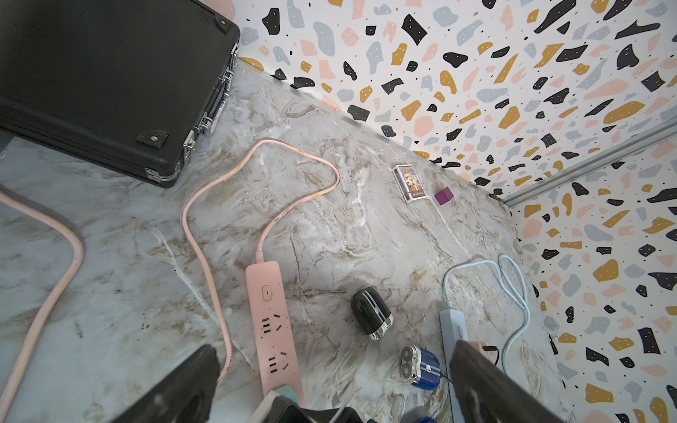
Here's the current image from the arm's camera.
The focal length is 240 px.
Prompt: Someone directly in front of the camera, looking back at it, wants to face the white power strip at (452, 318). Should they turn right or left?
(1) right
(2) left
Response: (2)

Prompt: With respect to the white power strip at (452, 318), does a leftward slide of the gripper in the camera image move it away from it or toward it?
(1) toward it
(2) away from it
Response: (2)

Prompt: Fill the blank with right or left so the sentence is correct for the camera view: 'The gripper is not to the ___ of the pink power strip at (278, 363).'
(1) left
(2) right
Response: (1)

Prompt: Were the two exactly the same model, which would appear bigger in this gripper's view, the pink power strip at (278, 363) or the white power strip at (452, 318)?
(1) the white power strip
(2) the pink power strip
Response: (2)

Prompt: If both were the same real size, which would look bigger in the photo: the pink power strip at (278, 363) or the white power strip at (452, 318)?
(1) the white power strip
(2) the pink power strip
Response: (2)

